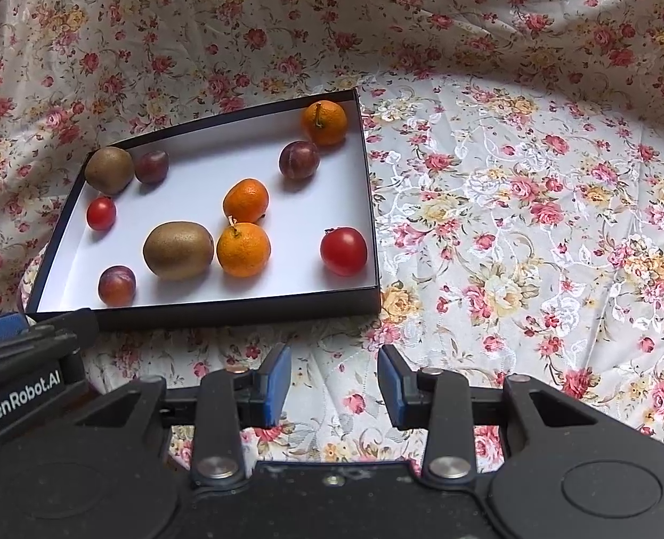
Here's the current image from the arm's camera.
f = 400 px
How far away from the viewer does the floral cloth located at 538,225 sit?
0.288 m
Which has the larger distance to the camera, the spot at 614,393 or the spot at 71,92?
the spot at 71,92
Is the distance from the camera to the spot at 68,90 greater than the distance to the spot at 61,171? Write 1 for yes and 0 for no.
0
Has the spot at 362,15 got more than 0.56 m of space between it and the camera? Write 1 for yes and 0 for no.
0
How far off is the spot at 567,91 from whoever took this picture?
0.355 m
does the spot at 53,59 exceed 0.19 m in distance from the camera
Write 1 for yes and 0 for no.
1
